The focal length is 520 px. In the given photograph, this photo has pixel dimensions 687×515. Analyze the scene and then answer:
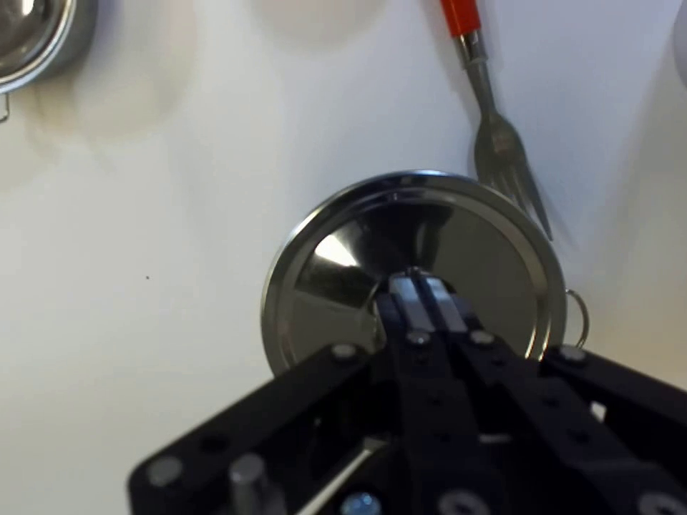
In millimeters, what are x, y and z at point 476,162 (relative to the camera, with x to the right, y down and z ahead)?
(65, -47, 260)

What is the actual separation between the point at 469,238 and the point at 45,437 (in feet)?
0.94

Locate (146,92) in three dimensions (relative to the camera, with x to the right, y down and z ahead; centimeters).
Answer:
(-9.6, -8.0, 25.2)

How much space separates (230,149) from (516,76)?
14.2 cm

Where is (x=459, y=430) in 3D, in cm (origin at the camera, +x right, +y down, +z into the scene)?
(2.0, 3.0, 9.2)

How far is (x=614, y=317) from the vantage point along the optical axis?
288mm

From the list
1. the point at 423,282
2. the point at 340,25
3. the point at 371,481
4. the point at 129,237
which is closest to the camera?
the point at 371,481

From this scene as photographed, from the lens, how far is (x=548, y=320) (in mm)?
180

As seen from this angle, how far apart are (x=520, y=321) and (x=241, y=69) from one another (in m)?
0.17

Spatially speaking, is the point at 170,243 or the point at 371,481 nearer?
the point at 371,481

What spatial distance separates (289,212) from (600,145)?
156mm

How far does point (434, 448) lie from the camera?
86 mm

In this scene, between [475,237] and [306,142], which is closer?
[475,237]

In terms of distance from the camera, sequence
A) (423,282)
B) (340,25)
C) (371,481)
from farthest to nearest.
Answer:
(340,25)
(423,282)
(371,481)

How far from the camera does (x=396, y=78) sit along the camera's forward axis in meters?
0.25

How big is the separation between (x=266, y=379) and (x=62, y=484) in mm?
153

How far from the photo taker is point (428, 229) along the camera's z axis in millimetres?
172

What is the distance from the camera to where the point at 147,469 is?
3.36 inches

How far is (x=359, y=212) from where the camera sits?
169mm

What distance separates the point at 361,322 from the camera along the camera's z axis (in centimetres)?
17.9

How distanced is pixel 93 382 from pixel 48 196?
11.0 cm

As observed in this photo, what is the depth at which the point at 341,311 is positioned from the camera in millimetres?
178
